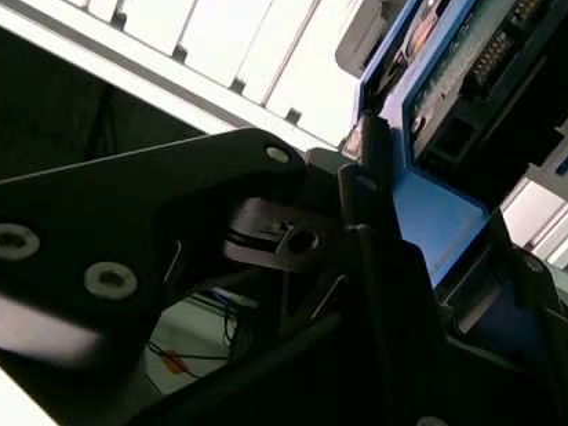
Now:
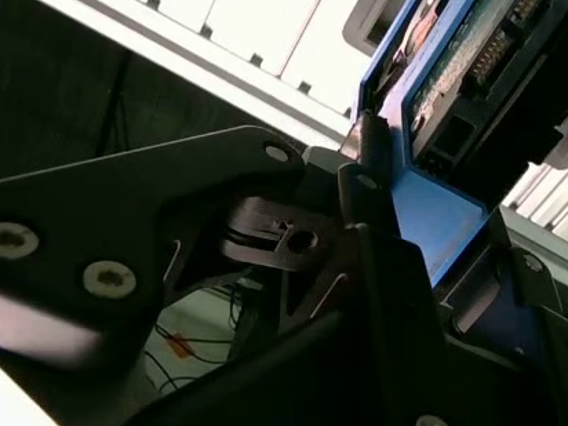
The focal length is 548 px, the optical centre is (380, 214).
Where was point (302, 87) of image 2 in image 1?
[290, 116]
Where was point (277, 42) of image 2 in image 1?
[261, 65]
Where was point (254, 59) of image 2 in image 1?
[235, 85]
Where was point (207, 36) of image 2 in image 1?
[181, 59]
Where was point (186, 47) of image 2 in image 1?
[157, 71]
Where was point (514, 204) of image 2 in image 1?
[531, 244]
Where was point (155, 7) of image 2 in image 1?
[120, 27]
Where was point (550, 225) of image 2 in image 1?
out of view
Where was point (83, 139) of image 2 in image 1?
[72, 150]
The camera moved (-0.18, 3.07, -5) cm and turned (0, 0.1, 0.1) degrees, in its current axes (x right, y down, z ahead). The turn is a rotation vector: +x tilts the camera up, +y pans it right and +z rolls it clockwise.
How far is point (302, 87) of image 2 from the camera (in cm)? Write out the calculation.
In image 1: (290, 116)
Lens distortion: small
With the camera's turn undone = (290, 116) rotated by (0, -0.1, -0.1) degrees = (289, 116)
Shift in y = 116 - 87 = 29 px
Pixels from centre = 116 - 214 = -98 px
Depth = (focal length · move down - pixels from centre · move ahead) / shift = (548 · 3.07 - (-98) · (-5)) / 29 = (1682.36 - 490) / 29 = 1192.36 / 29 = 41.1 cm
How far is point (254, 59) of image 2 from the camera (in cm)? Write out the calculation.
In image 1: (235, 85)
Lens distortion: small
With the camera's turn undone = (235, 85) rotated by (0, -0.1, -0.1) degrees = (234, 85)
Shift in y = 85 - 59 = 26 px
Pixels from centre = 85 - 214 = -129 px
Depth = (focal length · move down - pixels from centre · move ahead) / shift = (548 · 3.07 - (-129) · (-5)) / 26 = (1682.36 - 645) / 26 = 1037.36 / 26 = 39.9 cm
